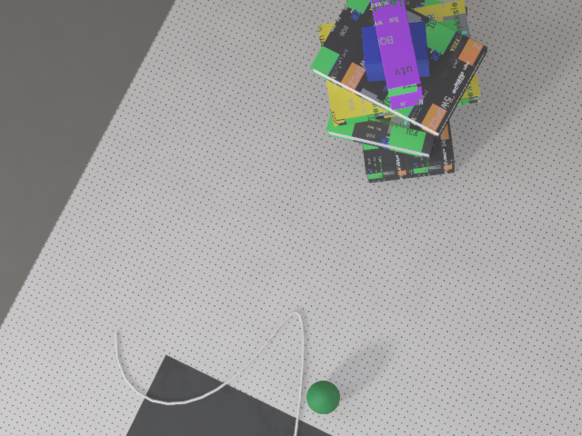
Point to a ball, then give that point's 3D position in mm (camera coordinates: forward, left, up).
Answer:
[323,397], at (1762, -41, -226)

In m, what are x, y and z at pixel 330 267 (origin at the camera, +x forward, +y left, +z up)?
(1.833, -0.052, -0.065)

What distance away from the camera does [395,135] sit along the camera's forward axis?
1.746 m

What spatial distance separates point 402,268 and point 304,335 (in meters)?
0.155

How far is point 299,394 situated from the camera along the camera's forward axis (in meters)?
1.805

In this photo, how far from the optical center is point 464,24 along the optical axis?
173.4 cm

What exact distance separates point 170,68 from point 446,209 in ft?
1.382

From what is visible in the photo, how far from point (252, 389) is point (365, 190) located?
0.982ft

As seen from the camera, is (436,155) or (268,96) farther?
(268,96)

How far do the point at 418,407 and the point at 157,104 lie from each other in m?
0.537

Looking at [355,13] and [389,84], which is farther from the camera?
[355,13]

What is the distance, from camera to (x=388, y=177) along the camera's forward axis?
182.5 centimetres

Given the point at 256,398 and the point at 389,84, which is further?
the point at 256,398

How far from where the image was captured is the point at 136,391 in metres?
1.831

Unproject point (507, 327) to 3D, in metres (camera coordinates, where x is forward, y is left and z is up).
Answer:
(1.792, -0.277, -0.140)

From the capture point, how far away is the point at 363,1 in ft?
5.678

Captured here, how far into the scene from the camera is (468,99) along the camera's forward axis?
1.721 m

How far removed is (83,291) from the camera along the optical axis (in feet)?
6.127
